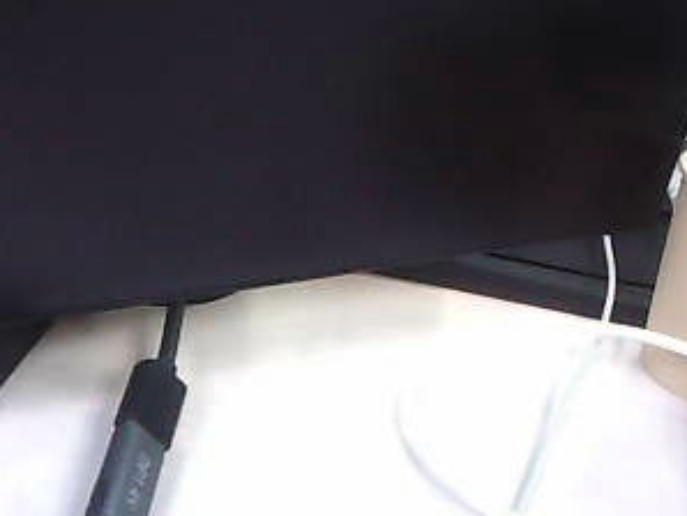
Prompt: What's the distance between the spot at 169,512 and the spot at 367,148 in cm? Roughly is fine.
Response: 14 centimetres.

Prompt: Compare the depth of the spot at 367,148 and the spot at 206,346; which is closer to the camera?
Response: The spot at 367,148.

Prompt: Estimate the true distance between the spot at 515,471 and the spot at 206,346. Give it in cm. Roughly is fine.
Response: 13 centimetres.

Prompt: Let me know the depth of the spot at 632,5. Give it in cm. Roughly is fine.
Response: 38 centimetres.

